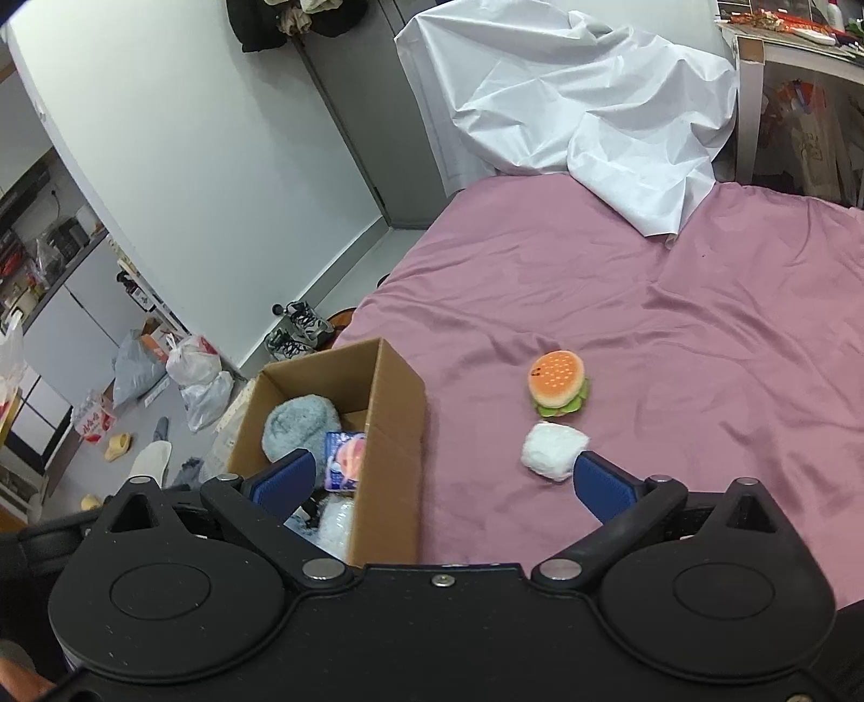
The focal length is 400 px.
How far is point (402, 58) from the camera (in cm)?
65.0
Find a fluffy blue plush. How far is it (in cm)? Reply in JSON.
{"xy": [301, 423], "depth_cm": 34.3}
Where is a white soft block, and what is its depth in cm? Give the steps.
Location: (550, 449)
Edges: (540, 475), (565, 425)
Size in pixels = sqrt((565 - 540)^2 + (475 - 425)^2) = 56 px
Actual size: about 4.2 cm
Depth = focal length * actual size / size in pixels = 400 * 4.2 / 56 = 30.0 cm
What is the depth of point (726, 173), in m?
0.501
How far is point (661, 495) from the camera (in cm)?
7.7
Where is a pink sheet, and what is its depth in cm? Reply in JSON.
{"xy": [721, 349], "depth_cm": 29.8}
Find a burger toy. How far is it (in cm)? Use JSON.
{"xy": [556, 378], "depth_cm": 32.1}
